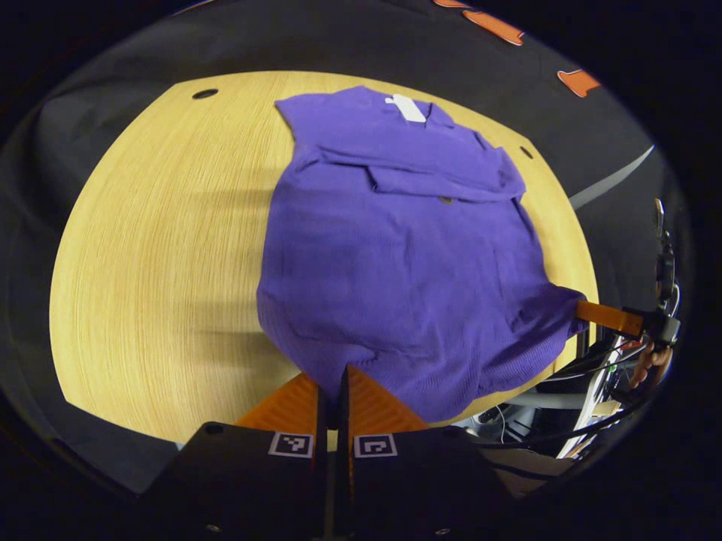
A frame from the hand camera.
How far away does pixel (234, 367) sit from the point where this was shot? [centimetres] 18.8
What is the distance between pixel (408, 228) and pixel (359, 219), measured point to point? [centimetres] 6.0
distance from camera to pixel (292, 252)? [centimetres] 23.7
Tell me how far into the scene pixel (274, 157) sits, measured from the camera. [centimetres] 26.7
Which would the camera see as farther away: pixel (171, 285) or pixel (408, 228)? pixel (408, 228)
